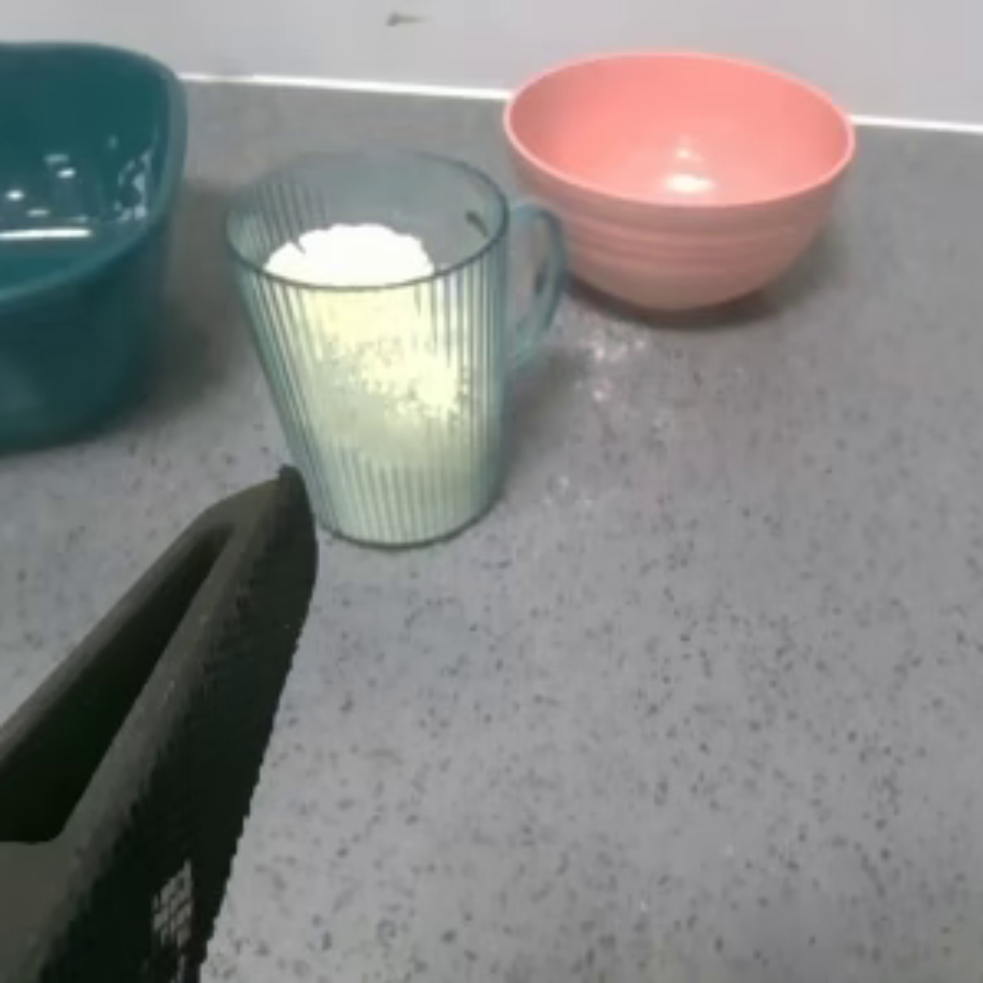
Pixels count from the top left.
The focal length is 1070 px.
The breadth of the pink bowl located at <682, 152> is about 13 centimeters.
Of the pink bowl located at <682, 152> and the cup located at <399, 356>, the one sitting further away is the pink bowl.
